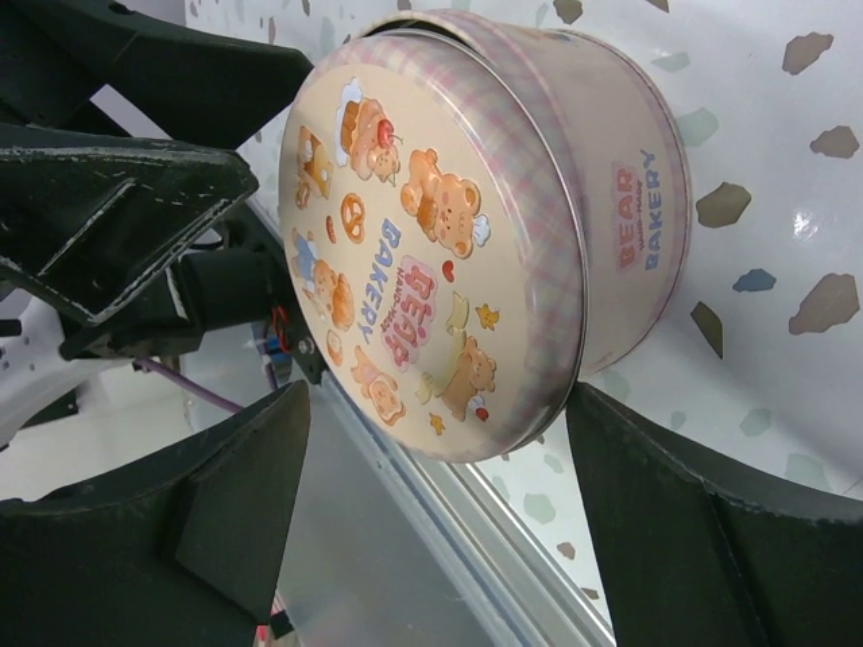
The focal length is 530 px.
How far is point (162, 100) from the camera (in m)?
0.213
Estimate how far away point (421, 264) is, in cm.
15.0
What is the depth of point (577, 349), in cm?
13.9
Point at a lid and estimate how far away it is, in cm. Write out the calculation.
Position in the image: (414, 169)
Edge pixels: (362, 39), (500, 452)
Size in pixels = √((500 - 362)² + (452 - 39)²) = 435 px
True size ≈ 12.3 cm
Distance = focal length × true size / size in pixels = 530 × 12.3 / 435 = 15.0 cm
